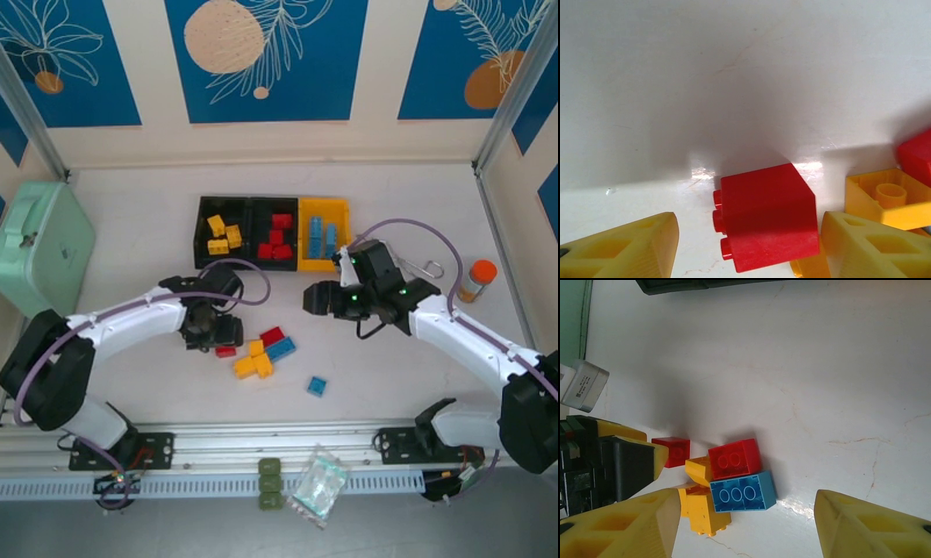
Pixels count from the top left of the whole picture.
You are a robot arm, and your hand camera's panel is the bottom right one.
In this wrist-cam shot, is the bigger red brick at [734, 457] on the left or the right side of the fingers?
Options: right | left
left
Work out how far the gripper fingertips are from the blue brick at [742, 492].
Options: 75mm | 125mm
125mm
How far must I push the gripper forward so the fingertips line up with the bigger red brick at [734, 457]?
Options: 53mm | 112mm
112mm
